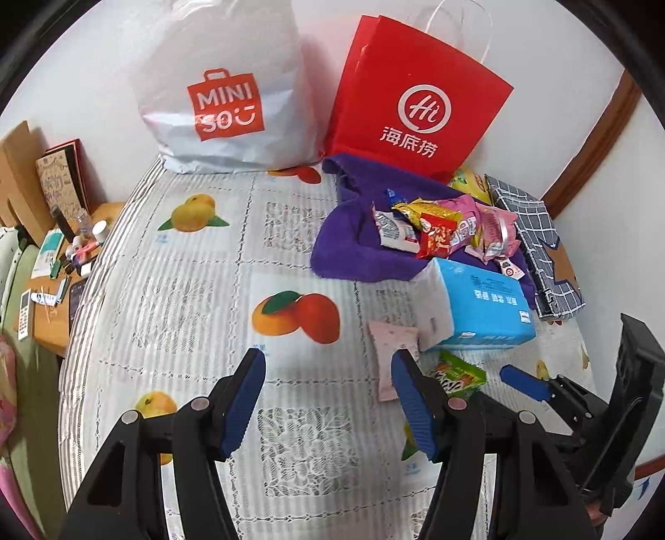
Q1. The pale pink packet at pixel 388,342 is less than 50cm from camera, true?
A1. Yes

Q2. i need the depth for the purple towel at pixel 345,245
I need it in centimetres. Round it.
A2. 25cm

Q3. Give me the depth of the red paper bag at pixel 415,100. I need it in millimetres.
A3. 277mm

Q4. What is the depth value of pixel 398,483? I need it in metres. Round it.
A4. 0.17m

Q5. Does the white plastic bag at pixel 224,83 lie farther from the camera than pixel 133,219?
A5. No

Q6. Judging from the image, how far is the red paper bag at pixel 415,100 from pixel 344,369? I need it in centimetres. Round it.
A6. 36cm

